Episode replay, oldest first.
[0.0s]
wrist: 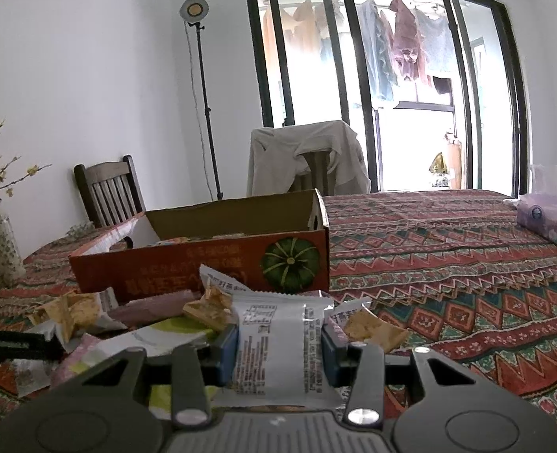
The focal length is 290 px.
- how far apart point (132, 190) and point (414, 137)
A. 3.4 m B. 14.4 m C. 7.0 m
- A
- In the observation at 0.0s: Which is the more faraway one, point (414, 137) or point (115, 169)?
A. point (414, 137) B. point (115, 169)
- A
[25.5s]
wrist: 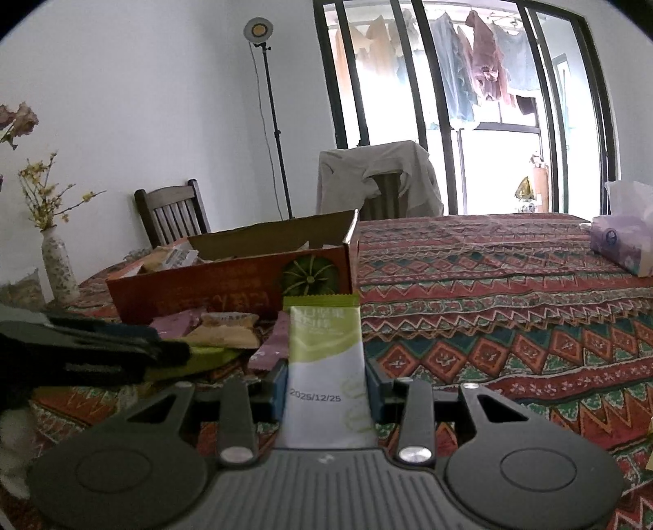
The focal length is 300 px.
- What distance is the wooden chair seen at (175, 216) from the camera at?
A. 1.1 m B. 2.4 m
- A
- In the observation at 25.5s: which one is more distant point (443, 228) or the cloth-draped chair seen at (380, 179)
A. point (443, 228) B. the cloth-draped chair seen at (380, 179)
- B
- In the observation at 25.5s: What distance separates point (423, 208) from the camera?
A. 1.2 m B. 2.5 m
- A
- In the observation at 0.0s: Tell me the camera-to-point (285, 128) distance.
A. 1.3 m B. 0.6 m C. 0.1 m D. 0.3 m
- A
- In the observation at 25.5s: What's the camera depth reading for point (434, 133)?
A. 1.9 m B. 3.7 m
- A
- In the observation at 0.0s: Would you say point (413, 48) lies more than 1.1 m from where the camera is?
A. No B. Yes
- B
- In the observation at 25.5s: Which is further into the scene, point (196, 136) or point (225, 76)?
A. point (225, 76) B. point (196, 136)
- A
